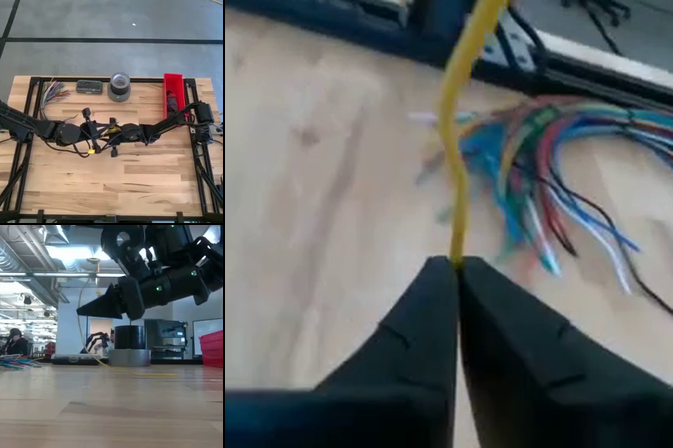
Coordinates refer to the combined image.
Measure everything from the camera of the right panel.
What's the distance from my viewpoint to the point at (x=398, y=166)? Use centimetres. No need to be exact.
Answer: The camera is 31 centimetres from the point at (x=398, y=166).
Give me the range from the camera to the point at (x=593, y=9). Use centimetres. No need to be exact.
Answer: Its depth is about 342 centimetres.
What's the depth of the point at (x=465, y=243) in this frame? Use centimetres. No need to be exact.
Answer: Somewhere near 28 centimetres.
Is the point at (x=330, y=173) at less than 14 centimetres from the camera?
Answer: No.
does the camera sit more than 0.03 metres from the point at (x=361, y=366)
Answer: Yes.
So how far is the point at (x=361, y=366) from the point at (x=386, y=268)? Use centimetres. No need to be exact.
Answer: Close to 18 centimetres.
